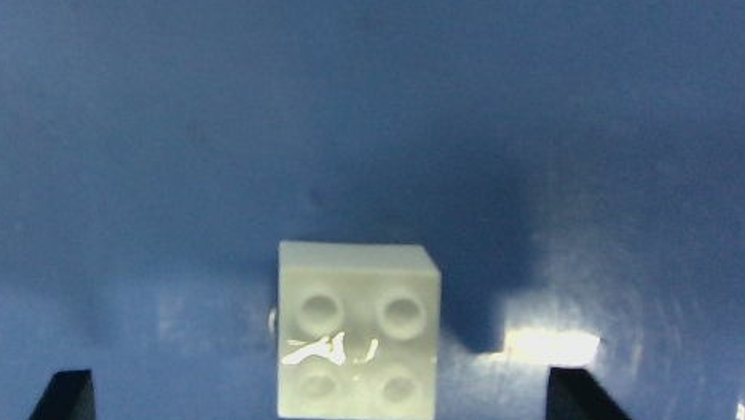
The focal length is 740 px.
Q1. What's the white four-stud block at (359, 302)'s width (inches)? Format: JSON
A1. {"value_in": 1.3}

